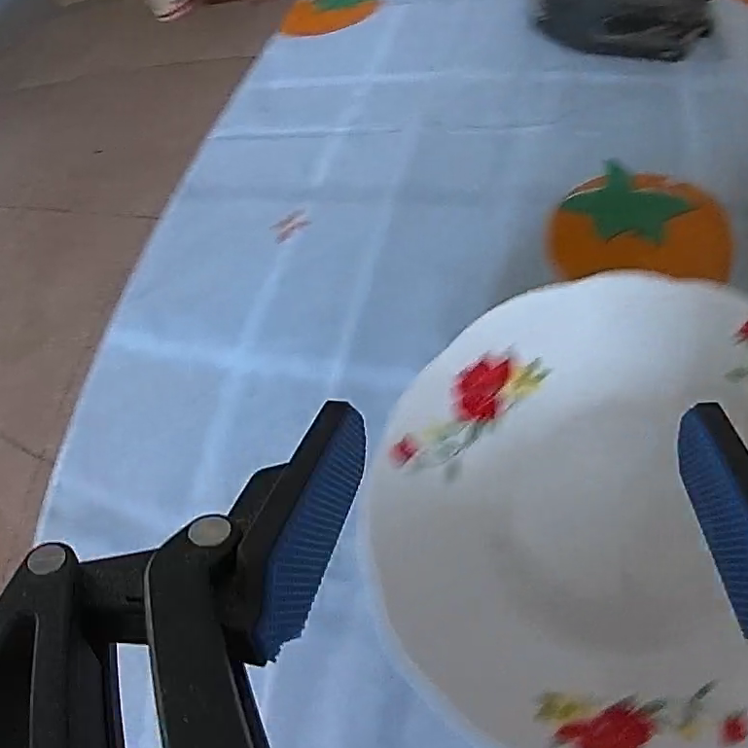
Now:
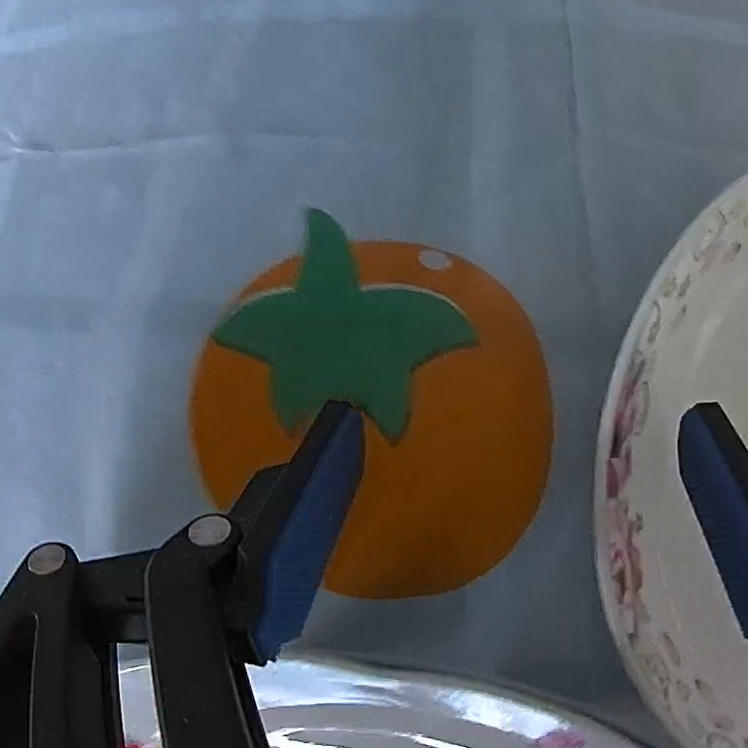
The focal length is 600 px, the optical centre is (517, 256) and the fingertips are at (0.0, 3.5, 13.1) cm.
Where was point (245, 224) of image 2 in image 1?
[574, 163]
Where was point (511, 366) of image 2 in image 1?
[711, 219]
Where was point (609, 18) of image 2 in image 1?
[745, 89]
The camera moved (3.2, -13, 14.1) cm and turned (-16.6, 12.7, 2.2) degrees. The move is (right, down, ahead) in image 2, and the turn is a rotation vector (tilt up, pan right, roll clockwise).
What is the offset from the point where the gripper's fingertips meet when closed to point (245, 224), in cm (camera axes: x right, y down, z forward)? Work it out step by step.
In image 1: (574, 163)
Lens distortion: large, but it mostly cancels out here
With the camera's turn undone = (574, 163) rotated by (16.6, -12.7, -2.2) degrees = (431, -30)
Parallax in y = -30 - 224 = -254 px
Pixels from centre = -30 - 256 = -286 px
Depth = (focal length * move down - pixels from centre * move ahead) / parallax = (600 * (-13) - (-286) * 14.1) / (-254) = (-7800 - (-4032.6)) / (-254) = -3767.4 / (-254) = 14.8 cm
Right of the camera: about -7.3 cm
Down from the camera: about -0.9 cm
From the fingertips = (right, down, depth) - fingertips = (-7.3, -0.9, 14.8) - (0.0, 3.5, 13.1) = (-7.3, -4.4, 1.7) cm
Between the fingers? no
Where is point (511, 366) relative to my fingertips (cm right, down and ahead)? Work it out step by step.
In image 1: (711, 219)
Lens distortion: small
With the camera's turn undone = (711, 219) rotated by (16.6, -12.7, -2.2) degrees = (573, 36)
Parallax in y = 36 - 366 = -330 px
Pixels from centre = 36 - 256 = -220 px
Depth = (focal length * move down - pixels from centre * move ahead) / parallax = (600 * (-13) - (-220) * 14.1) / (-330) = (-7800 - (-3102)) / (-330) = -4698 / (-330) = 14.2 cm
Right of the camera = (x - centre x) * depth / focal length = (511 - 517) * 14.2 / 600 = -0.1 cm
Down from the camera = (y - centre y) * depth / focal length = (366 - 256) * 14.2 / 600 = 2.6 cm
From the fingertips = (right, down, depth) - fingertips = (-0.1, 2.6, 14.2) - (0.0, 3.5, 13.1) = (-0.1, -0.9, 1.1) cm
Between the fingers? maybe
